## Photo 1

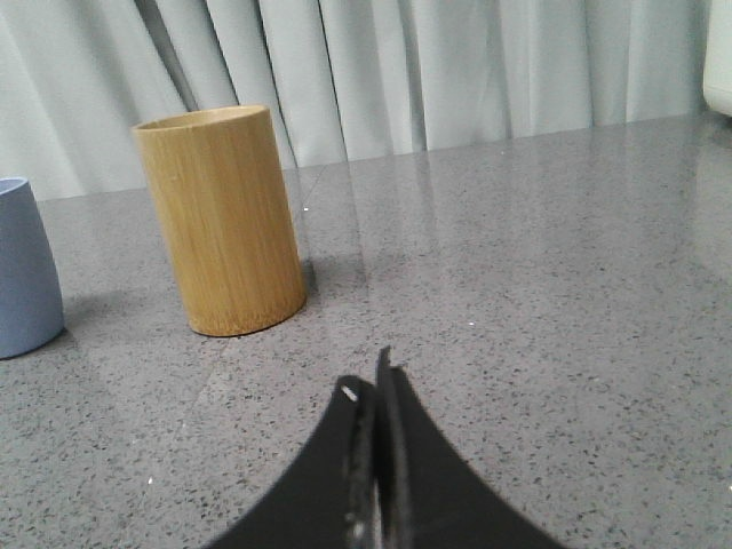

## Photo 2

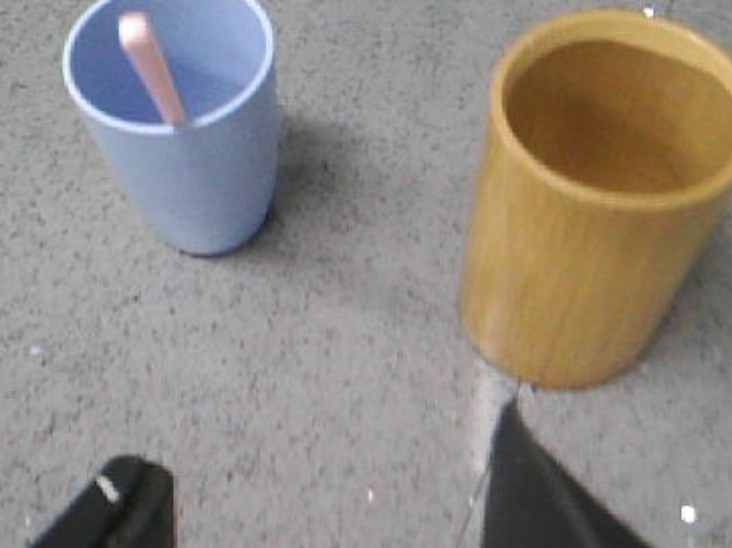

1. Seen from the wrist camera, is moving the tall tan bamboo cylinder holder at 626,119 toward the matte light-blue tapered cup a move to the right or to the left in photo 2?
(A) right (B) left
(B)
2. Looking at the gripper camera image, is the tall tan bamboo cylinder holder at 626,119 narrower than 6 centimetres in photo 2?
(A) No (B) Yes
(A)
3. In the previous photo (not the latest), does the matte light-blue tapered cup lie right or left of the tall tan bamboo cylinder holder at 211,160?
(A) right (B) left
(B)
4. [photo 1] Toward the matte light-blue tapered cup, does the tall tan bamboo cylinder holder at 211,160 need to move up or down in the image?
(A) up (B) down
(B)
